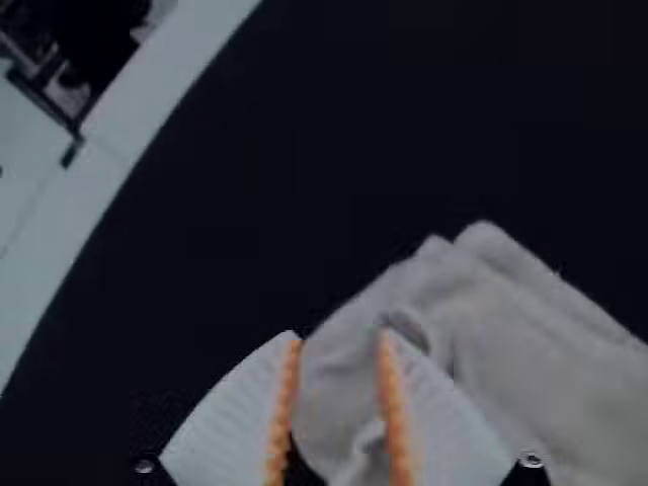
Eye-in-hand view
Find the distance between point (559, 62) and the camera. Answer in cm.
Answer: roughly 33.2 cm
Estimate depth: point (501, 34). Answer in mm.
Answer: roughly 379 mm
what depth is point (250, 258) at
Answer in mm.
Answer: roughly 374 mm
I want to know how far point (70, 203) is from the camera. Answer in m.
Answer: roughly 0.610 m
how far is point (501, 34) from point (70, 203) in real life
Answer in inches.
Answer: roughly 20.3 in
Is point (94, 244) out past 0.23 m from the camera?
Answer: yep
